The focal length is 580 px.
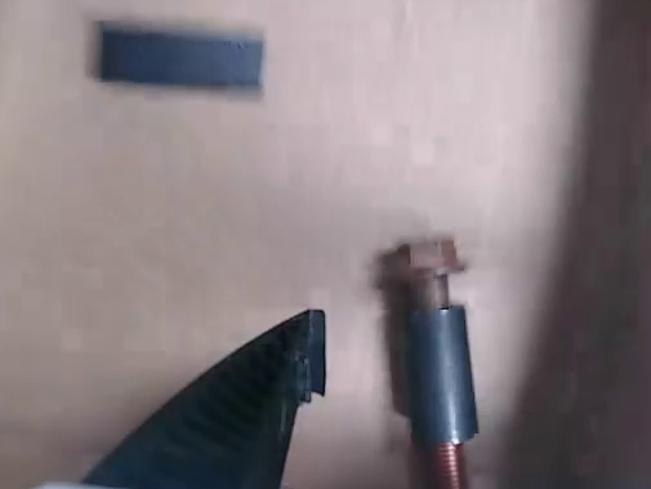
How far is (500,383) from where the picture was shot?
0.546 ft

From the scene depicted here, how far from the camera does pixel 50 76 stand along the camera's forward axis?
17.9 cm

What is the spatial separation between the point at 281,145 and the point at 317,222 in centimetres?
2.5

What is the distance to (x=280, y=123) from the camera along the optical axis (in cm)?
17.3

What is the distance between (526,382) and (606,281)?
37 mm

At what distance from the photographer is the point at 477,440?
16.7 centimetres

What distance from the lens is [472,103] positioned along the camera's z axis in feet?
0.55

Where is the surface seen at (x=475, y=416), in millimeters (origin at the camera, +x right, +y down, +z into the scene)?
(41, 47, 158)

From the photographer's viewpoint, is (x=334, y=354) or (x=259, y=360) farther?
(x=334, y=354)

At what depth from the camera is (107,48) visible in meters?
0.18

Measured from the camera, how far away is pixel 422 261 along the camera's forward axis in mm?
157

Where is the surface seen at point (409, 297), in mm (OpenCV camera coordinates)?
(24, 15, 168)

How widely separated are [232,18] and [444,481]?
0.15m

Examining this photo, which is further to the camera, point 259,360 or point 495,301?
point 495,301

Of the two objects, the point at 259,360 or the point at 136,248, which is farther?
the point at 136,248

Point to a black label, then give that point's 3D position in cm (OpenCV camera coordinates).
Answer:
(178,54), at (-4.3, -5.6, 17.5)

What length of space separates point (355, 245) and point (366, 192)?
1.6 centimetres

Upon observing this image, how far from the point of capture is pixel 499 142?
16.8cm
